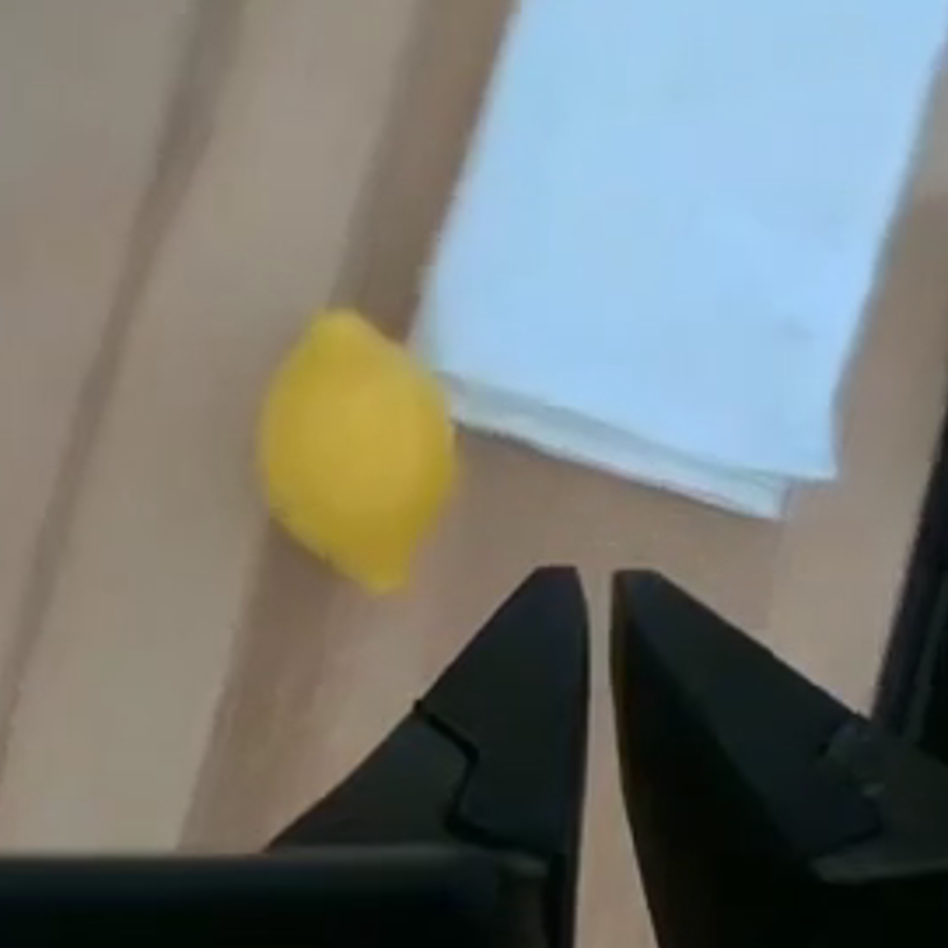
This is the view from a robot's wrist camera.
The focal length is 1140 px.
will need to grip the yellow lemon, how wide is it
around 4.3 cm

Find the depth of the yellow lemon.
around 23.4 cm

